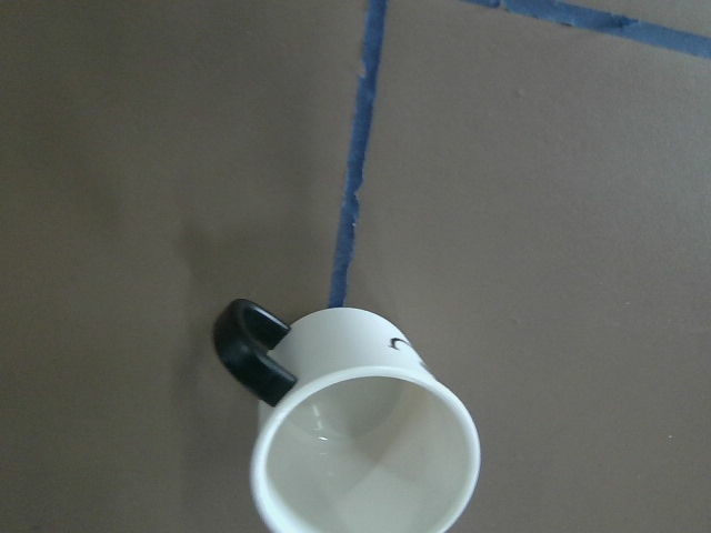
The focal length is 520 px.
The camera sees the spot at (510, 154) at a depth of 26.2cm.
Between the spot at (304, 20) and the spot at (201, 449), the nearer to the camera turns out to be the spot at (304, 20).
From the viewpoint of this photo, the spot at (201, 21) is 23.7cm away.
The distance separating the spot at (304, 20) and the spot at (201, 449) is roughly 23.2cm.
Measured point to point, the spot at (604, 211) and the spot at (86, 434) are 30.3cm apart.
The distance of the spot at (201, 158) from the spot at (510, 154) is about 15.4cm.
